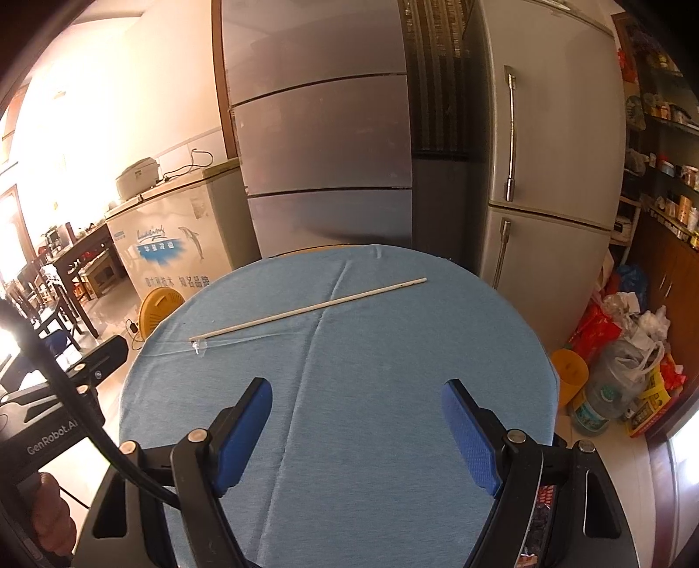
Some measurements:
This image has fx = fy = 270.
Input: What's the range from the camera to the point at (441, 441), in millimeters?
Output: 313
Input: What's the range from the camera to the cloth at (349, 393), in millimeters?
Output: 393
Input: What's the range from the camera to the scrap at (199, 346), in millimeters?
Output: 494
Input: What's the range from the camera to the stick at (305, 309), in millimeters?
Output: 561
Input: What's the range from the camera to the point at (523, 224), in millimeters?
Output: 669
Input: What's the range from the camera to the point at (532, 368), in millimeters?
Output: 381
